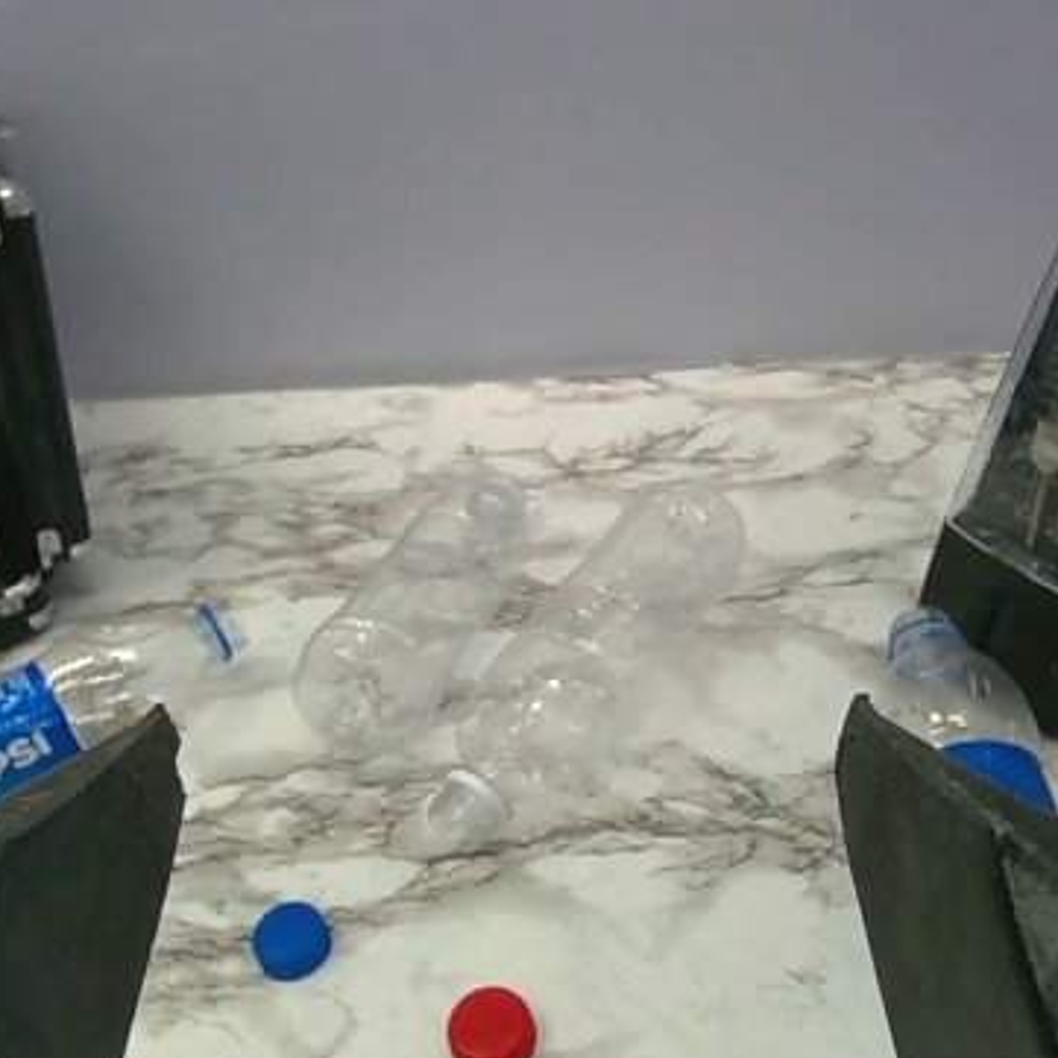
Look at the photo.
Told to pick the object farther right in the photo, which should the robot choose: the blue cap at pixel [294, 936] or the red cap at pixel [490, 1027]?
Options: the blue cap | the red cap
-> the red cap
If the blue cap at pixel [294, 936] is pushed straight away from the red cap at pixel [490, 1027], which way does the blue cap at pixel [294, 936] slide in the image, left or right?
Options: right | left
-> left
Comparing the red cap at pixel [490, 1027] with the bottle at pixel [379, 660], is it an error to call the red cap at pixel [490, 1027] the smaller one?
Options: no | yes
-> no
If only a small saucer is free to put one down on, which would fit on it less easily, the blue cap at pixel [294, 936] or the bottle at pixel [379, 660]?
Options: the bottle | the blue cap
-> the bottle
